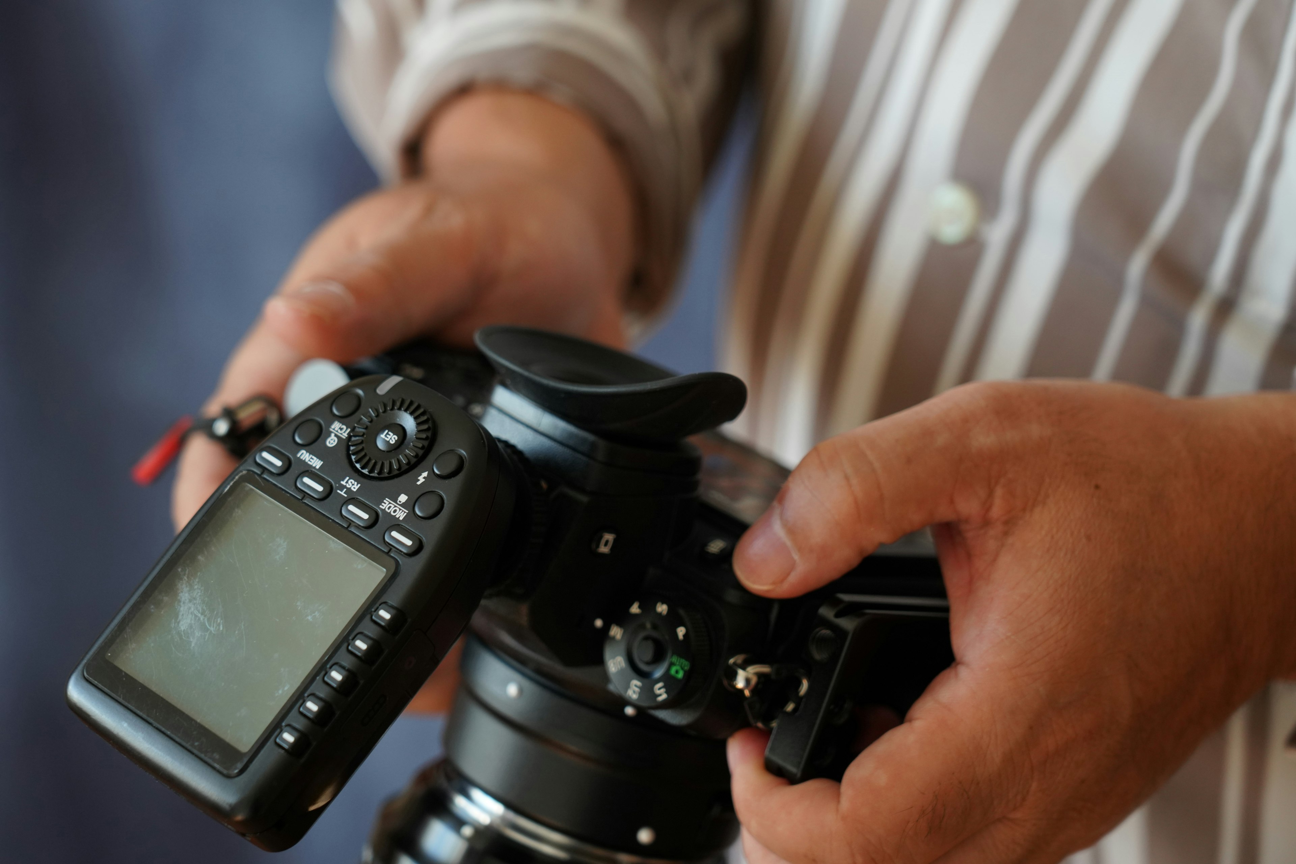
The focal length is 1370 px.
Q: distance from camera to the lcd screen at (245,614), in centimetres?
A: The depth is 24.6 centimeters.
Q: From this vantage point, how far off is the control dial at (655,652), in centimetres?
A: Roughly 25.7 centimeters.
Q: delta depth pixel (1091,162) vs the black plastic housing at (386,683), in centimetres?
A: It's 10.1 centimeters farther away.
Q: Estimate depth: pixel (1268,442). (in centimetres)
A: Pixel (1268,442) sits about 26.7 centimeters away.
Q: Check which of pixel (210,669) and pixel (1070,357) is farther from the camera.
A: Pixel (1070,357) is the farther one.
